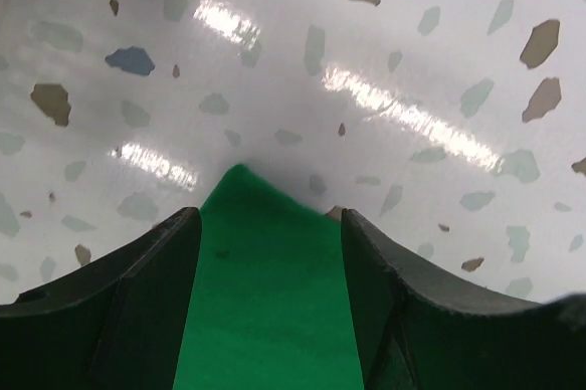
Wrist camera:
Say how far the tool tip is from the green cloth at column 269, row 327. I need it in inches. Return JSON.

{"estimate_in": 2.8}

